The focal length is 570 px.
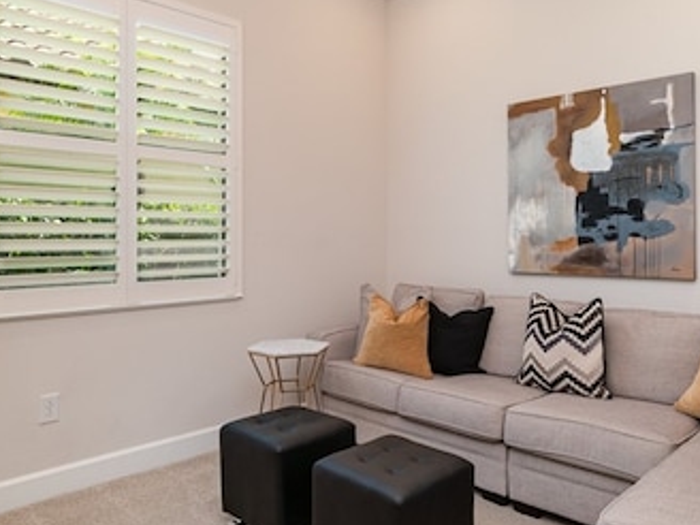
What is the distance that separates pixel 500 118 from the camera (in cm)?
371

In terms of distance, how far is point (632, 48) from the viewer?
3126mm

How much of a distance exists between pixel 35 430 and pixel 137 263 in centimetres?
92

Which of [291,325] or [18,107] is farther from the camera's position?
[291,325]

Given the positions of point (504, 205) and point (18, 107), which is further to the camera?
point (504, 205)

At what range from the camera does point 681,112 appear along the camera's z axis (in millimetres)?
2931

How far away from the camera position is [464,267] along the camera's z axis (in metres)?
3.95

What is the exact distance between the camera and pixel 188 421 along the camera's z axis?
337cm

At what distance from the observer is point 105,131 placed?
2949 millimetres

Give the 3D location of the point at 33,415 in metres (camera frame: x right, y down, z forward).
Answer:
(-1.49, 0.71, 2.79)

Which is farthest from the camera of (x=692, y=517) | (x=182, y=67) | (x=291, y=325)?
(x=291, y=325)

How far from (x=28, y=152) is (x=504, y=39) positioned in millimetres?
2853

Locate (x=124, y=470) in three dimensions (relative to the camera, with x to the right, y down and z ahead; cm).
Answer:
(-117, 108, 308)

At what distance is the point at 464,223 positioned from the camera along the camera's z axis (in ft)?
12.9

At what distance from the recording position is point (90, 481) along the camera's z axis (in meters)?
2.96

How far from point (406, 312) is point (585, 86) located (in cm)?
170

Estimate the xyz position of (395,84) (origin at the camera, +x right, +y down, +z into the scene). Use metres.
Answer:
(0.36, -1.37, 4.35)

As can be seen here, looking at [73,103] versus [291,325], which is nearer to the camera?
[73,103]

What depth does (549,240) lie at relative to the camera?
3.46m

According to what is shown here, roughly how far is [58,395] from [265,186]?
164 cm

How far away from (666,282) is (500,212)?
1087mm

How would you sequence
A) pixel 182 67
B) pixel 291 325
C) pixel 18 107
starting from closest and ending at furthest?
1. pixel 18 107
2. pixel 182 67
3. pixel 291 325

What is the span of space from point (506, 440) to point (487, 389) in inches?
14.9
